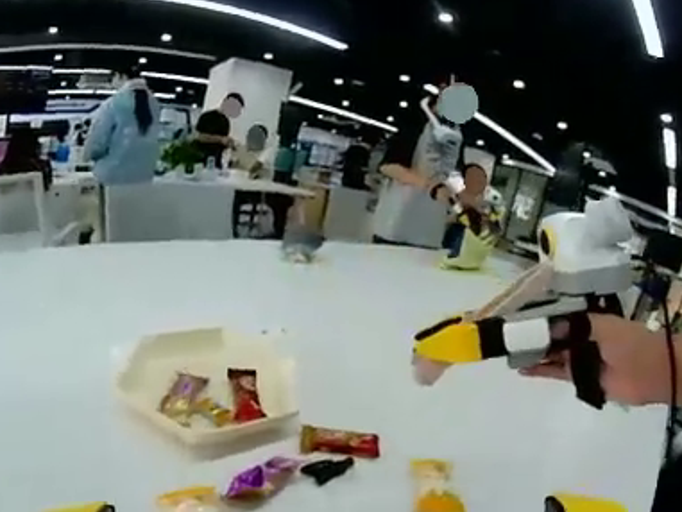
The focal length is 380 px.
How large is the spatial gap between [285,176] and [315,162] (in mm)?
1858

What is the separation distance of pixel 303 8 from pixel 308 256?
3.969 meters

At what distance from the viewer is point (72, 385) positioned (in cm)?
34.2

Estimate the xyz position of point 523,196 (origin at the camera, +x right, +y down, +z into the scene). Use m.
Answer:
(2.995, -1.095, 5.743)

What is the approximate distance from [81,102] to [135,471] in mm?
7163

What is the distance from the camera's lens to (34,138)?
4.810ft

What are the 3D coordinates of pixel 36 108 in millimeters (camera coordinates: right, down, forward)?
(-2030, -1155, 1852)

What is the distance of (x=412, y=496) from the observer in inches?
12.04

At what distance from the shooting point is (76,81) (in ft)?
16.268

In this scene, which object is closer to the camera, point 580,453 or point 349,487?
point 349,487

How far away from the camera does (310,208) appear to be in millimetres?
4851

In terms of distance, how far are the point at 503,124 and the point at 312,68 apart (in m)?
3.164

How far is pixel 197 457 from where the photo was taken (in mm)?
299

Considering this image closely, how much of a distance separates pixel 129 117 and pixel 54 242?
876mm

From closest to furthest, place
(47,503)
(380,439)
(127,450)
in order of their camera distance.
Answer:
(47,503)
(127,450)
(380,439)

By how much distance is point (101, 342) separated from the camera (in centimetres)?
44.5

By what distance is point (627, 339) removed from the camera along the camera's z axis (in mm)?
228

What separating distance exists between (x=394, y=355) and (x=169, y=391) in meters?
0.367

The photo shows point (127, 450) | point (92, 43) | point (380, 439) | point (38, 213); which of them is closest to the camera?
point (127, 450)

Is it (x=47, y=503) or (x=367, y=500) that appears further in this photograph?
(x=367, y=500)

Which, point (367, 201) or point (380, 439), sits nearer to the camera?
point (380, 439)

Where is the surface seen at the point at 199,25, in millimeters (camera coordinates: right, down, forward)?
(-1814, -3234, 4234)

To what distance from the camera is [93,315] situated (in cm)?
51.2
